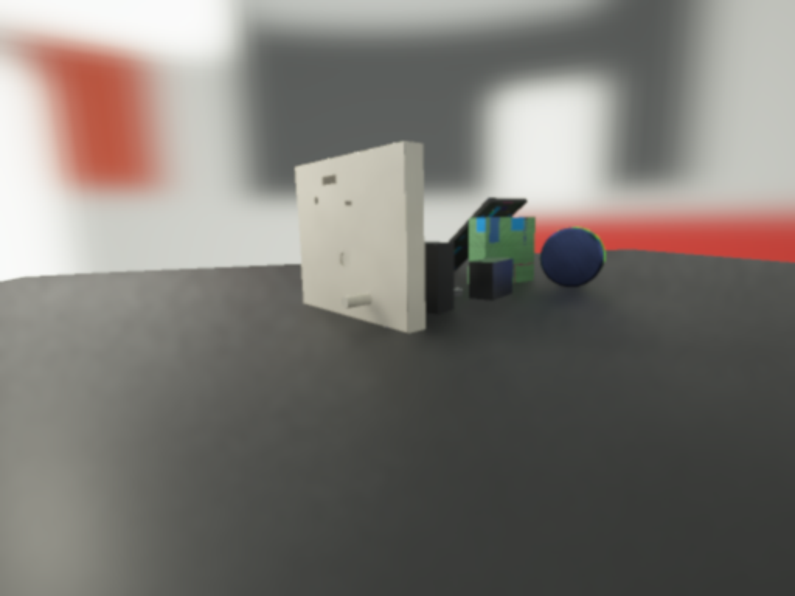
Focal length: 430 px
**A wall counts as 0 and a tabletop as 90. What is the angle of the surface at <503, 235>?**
0 deg.

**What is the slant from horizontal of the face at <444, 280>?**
90 deg.

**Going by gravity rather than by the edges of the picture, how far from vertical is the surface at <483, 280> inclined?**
0 deg.

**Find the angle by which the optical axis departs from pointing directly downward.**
80 deg.

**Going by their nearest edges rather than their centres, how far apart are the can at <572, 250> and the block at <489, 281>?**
7.8 cm.

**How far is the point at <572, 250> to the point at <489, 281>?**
15.7 cm.

